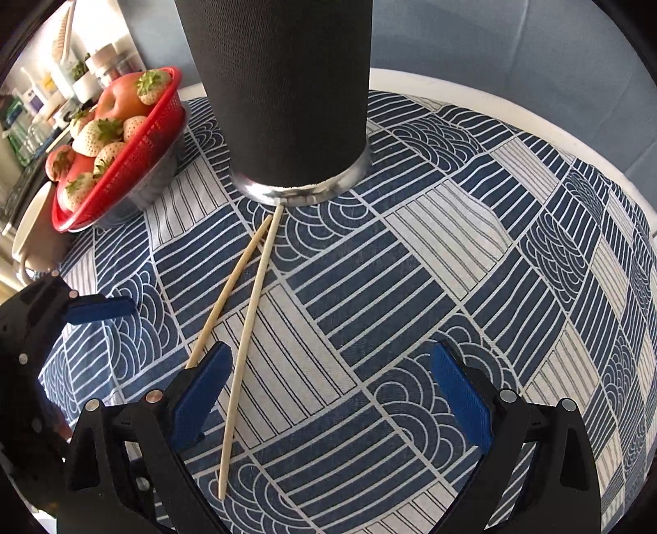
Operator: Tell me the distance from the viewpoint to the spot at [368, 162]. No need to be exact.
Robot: 18 centimetres
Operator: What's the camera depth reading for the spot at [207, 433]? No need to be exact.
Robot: 11 centimetres
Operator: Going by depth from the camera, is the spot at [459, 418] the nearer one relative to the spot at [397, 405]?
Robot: yes
